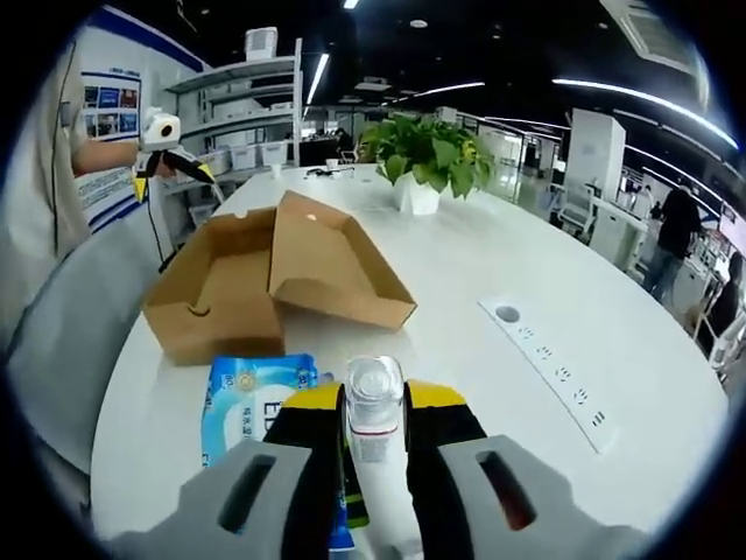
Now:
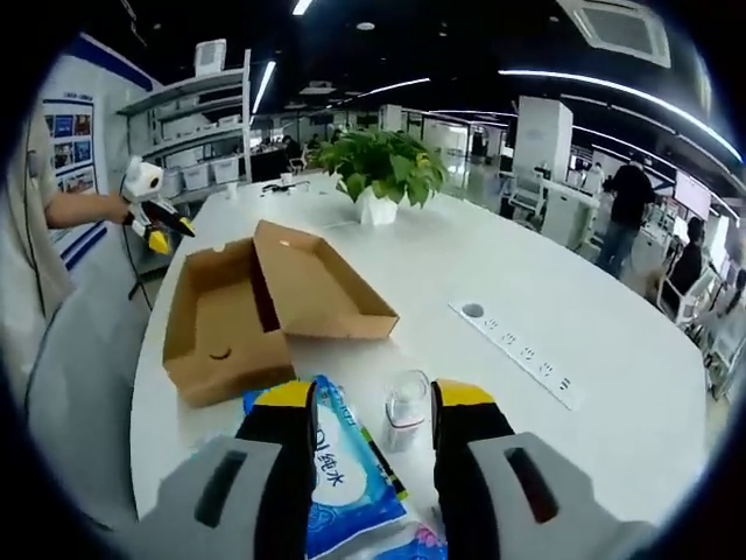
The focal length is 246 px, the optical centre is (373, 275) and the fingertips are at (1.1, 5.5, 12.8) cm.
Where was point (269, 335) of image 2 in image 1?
[258, 299]
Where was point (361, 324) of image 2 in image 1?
[372, 307]
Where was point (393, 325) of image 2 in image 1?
[409, 314]
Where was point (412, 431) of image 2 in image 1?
[382, 440]
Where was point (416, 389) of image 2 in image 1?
[384, 387]
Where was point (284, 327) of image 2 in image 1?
[274, 291]
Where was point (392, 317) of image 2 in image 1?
[409, 304]
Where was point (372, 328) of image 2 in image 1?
[384, 313]
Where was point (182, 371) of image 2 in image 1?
[159, 321]
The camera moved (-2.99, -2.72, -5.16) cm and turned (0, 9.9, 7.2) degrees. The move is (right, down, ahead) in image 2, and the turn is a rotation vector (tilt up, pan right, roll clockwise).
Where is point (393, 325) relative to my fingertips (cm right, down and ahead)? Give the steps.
Match in image 1: (409, 314)
Lens distortion: small
Without the rotation = (409, 314) rotated by (0, -9.9, -7.2) degrees = (371, 311)
Disparity in x = 371 − 393 = -22 px
Pixels from centre = 371 − 373 = -2 px
Depth = (focal length × move right − pixels from centre × move ahead) / disparity = (246 × (-2.99) − (-2) × (-5.16)) / (-22) = (-735.54 − 10.32) / (-22) = -745.86 / (-22) = 33.9 cm
Right of the camera ≈ 2.7 cm
Down from the camera ≈ 7.1 cm
From the fingertips = (right, down, depth) − fingertips = (2.7, 7.1, 33.9) − (1.1, 5.5, 12.8) = (1.6, 1.6, 21.1) cm
Between the fingers? no
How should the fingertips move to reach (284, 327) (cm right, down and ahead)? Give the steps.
Match in image 1: (274, 291)
Lens distortion: small
Without the rotation = (274, 291) rotated by (0, -9.9, -7.2) degrees = (224, 309)
Disparity in x = 224 − 284 = -60 px
Pixels from centre = 224 − 373 = -149 px
Depth = (focal length × move right − pixels from centre × move ahead) / disparity = (246 × (-2.99) − (-149) × (-5.16)) / (-60) = (-735.54 − 768.84) / (-60) = -1504.38 / (-60) = 25.1 cm
Right of the camera ≈ -9.6 cm
Down from the camera ≈ 5.6 cm
From the fingertips = (right, down, depth) − fingertips = (-9.6, 5.6, 25.1) − (1.1, 5.5, 12.8) = (-10.7, 0.1, 12.3) cm
Between the fingers? no
